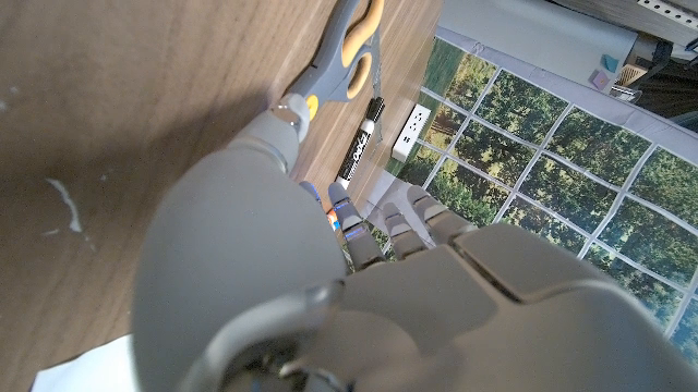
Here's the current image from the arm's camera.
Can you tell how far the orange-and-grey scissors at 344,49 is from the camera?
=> About 16.8 cm.
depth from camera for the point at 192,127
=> About 10.5 cm.
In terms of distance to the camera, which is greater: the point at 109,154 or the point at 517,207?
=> The point at 517,207.
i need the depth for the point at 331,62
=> About 15.5 cm.
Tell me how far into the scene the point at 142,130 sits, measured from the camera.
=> About 8.8 cm.
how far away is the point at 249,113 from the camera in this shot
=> About 13.1 cm.
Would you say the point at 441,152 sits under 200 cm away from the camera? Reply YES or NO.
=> YES.
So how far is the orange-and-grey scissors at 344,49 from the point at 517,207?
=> About 66.8 cm.
